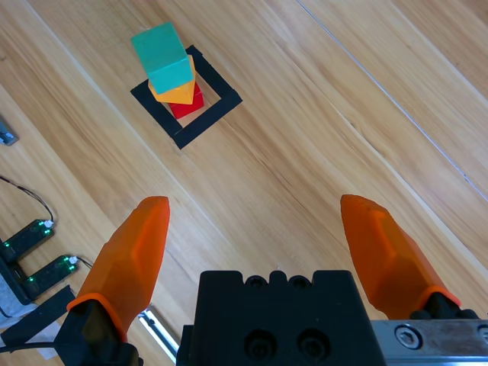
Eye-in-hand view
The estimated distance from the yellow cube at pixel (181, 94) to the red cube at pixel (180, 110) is 55 mm.
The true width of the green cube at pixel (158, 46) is 40 mm.
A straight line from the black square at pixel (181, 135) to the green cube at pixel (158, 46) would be 127 mm long.
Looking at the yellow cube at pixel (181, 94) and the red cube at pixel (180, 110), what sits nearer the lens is the yellow cube.
